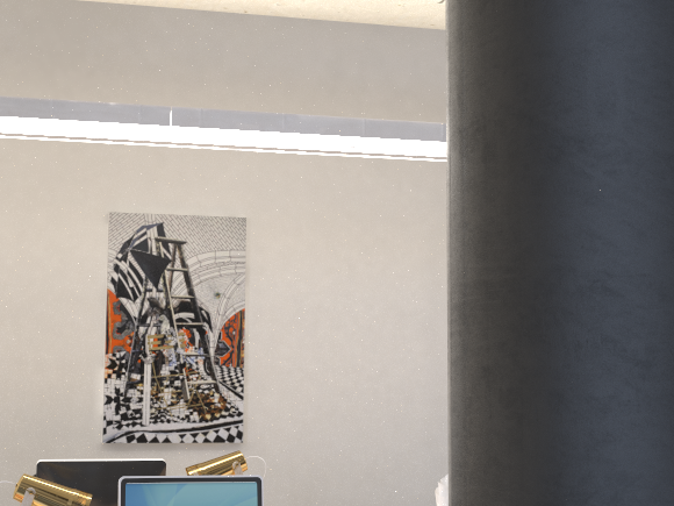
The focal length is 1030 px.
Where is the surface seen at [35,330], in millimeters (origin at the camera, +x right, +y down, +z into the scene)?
(-1538, 399, 5152)

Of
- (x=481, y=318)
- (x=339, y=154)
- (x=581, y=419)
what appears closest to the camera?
(x=581, y=419)

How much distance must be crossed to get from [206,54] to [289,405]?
195 cm

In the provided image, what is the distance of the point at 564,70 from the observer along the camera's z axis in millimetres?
1114

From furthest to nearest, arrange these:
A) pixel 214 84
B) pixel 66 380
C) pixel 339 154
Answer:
pixel 214 84 > pixel 66 380 > pixel 339 154

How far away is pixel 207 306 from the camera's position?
5.37 m

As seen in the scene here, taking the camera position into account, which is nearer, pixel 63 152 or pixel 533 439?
pixel 533 439

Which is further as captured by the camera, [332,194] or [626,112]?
[332,194]

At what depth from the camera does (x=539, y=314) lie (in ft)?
3.65

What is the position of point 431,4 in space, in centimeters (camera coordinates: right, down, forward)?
(40, -105, 441)

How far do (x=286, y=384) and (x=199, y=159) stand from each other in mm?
1287

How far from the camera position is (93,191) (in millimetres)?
5301

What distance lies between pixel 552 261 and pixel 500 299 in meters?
0.08

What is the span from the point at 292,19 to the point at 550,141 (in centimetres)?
475

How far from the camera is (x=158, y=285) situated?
17.4ft

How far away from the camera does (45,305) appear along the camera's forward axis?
17.0ft

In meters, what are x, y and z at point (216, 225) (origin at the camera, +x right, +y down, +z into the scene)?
(-0.64, -0.15, 5.43)

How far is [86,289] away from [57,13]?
1.47m

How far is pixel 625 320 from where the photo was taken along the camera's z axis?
3.48 ft

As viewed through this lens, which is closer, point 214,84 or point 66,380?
point 66,380

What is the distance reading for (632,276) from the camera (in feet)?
3.48

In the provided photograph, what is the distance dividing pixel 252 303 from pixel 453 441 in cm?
428

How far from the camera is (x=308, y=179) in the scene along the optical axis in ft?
18.5
